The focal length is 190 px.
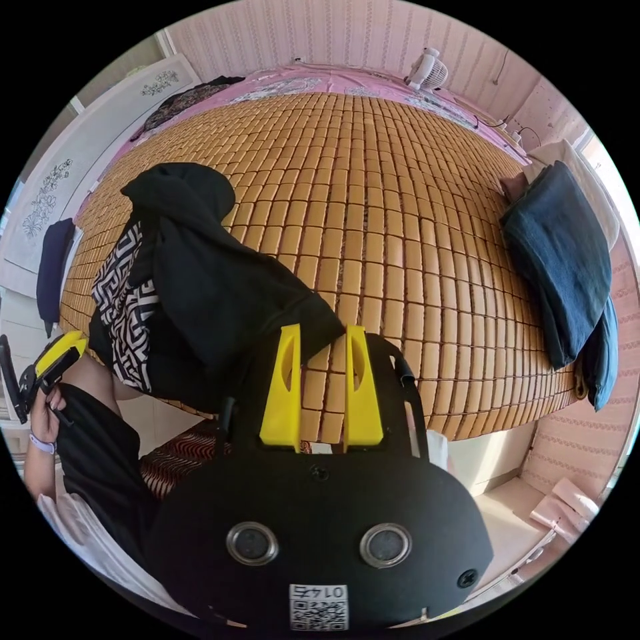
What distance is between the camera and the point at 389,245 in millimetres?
189

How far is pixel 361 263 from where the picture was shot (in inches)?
7.46

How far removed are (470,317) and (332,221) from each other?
196 mm

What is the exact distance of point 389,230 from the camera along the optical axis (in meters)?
0.192

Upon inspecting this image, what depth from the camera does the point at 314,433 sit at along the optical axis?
16.7 cm

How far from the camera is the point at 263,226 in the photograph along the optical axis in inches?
7.85

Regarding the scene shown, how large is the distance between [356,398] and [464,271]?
220 millimetres

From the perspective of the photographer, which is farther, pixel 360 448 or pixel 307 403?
pixel 307 403

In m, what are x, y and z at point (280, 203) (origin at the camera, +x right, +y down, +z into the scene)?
(-0.051, -0.154, 0.202)

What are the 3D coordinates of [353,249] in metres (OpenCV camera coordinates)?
(0.034, -0.083, 0.190)

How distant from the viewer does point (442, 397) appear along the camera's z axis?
0.166 meters

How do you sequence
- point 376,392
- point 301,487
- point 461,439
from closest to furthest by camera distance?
point 301,487 < point 376,392 < point 461,439

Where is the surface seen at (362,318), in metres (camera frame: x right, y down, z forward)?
(0.040, -0.008, 0.179)

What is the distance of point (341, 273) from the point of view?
188mm

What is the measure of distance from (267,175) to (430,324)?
293 millimetres

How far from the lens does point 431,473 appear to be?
4.0 cm

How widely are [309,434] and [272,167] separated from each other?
0.358 meters

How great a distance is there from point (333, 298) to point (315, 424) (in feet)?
0.408

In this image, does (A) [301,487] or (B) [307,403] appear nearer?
(A) [301,487]

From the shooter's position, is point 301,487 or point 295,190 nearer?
point 301,487

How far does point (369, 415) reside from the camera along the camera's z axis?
65 mm

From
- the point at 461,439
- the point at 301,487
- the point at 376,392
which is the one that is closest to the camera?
the point at 301,487

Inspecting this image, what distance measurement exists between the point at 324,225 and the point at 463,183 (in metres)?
0.283
